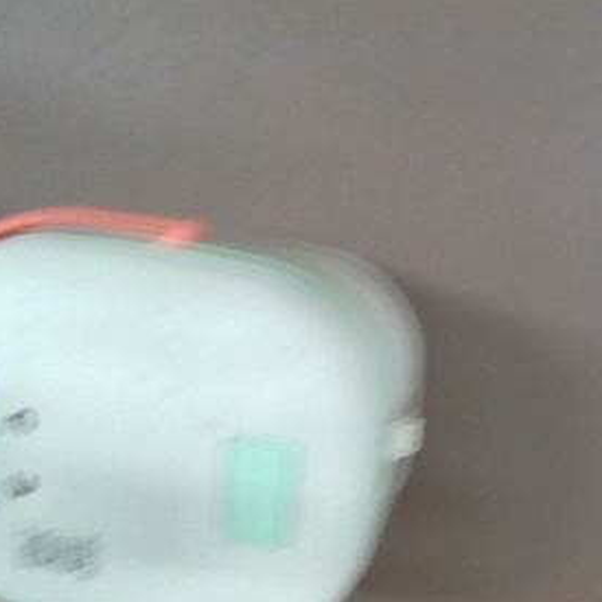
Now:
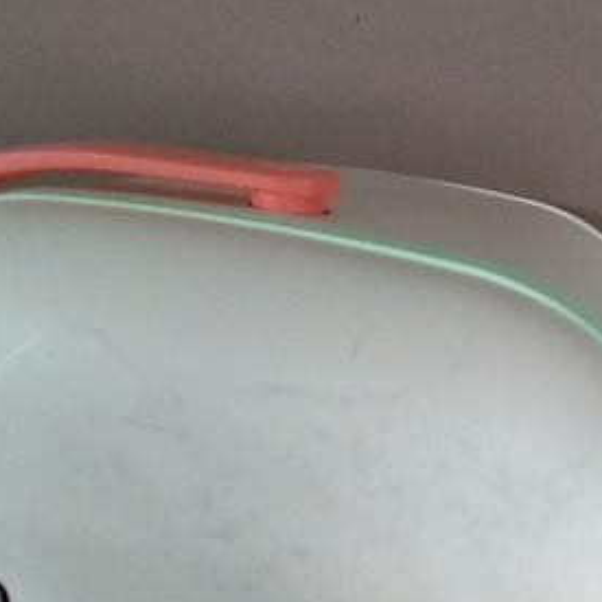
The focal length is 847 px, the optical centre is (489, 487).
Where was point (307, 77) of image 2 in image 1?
[195, 181]
